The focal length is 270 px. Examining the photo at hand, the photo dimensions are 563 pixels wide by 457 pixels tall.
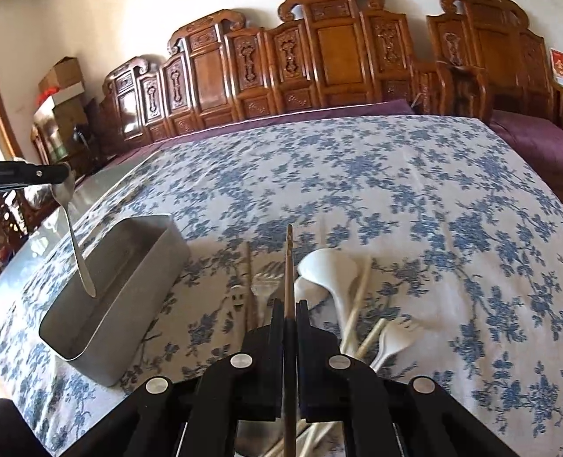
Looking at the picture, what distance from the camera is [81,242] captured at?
1.440 feet

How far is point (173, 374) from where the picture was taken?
19.7cm

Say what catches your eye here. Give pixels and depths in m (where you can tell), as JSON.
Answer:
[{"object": "dark wooden chopstick", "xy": [289, 280]}, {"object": "white spoon", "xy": [396, 337], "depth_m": 0.178}, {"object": "white ladle", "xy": [326, 271], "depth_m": 0.223}, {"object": "metal bin", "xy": [116, 297]}, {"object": "metal spoon", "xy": [74, 236]}, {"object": "blue floral cloth", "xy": [423, 192], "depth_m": 0.320}]

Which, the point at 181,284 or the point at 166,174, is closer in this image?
the point at 181,284

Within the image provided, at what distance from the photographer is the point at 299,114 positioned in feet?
3.854

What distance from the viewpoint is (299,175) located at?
1.408 feet

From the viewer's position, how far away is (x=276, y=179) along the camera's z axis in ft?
1.423

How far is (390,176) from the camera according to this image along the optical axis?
0.369 meters

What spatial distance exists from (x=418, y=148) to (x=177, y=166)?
1.786 feet

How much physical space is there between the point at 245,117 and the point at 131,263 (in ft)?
3.937

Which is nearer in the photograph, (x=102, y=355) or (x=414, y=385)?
(x=414, y=385)

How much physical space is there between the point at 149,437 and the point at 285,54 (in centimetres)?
143.0

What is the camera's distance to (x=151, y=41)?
50.67 inches

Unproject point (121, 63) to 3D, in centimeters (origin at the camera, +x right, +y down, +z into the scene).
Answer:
(-114.2, -118.9, 140.8)

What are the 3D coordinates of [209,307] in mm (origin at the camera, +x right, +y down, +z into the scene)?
(-71, 77, 252)

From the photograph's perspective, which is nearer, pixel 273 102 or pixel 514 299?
pixel 514 299

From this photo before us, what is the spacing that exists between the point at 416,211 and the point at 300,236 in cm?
14.3

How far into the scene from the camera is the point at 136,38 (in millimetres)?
1282
